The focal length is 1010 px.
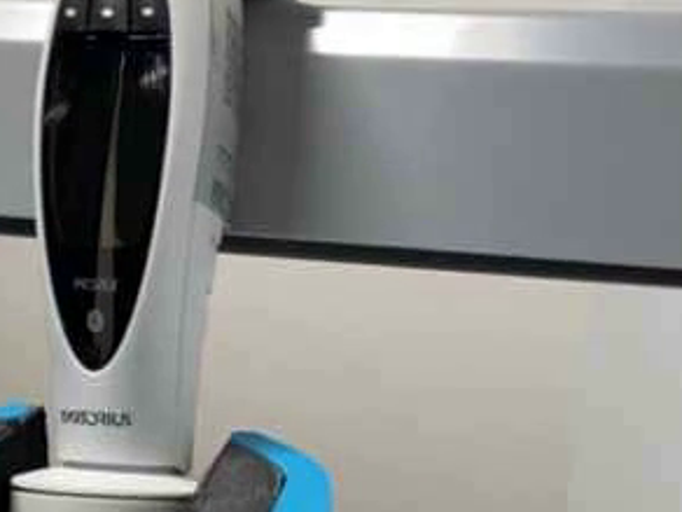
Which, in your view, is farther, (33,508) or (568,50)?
(568,50)

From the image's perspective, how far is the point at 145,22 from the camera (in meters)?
0.139

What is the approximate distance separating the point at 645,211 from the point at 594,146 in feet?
0.052

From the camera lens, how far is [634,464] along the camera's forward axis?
1.233ft

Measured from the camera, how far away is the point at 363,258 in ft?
0.682

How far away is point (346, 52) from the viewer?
20.9 cm

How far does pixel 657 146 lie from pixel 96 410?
0.114 meters

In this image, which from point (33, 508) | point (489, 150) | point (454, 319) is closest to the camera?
point (33, 508)

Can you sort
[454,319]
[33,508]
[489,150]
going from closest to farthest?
[33,508] < [489,150] < [454,319]

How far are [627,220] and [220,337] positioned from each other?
726 mm

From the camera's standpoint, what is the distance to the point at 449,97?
0.202 m

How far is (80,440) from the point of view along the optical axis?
0.131 meters

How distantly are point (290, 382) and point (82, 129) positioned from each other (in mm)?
750

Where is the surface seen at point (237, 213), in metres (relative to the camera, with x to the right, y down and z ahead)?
(-0.021, -0.008, 0.208)

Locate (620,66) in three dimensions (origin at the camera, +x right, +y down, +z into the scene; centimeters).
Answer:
(5.3, -3.6, 19.5)

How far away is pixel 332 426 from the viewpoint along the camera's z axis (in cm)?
86.7

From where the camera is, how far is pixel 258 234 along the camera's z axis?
206 mm

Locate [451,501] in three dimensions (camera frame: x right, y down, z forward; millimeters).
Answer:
(93, 207, 838)

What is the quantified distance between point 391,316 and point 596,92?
2.172 feet

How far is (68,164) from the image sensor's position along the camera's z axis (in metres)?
0.137

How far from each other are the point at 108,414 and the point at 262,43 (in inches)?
4.09

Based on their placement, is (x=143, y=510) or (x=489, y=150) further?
(x=489, y=150)

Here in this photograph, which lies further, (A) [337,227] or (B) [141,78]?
(A) [337,227]
